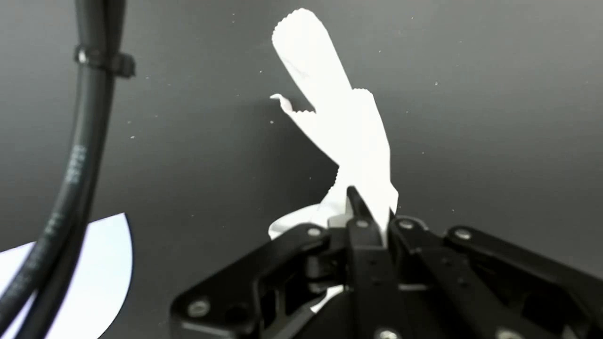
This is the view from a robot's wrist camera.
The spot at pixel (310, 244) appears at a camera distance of 114 mm.
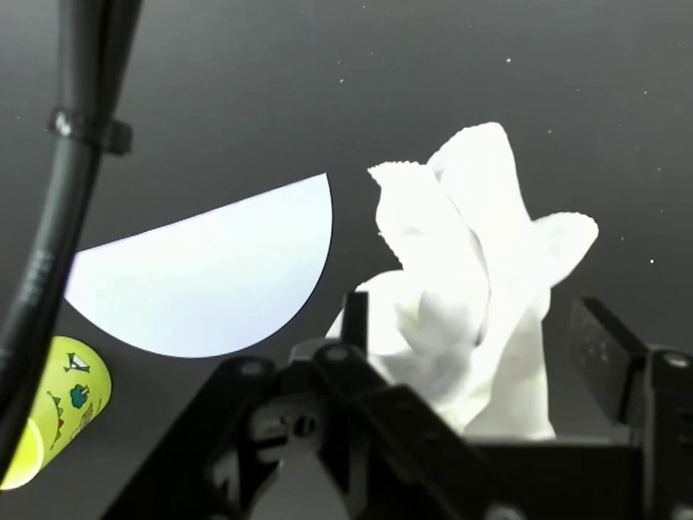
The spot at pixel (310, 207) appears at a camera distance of 427 mm.
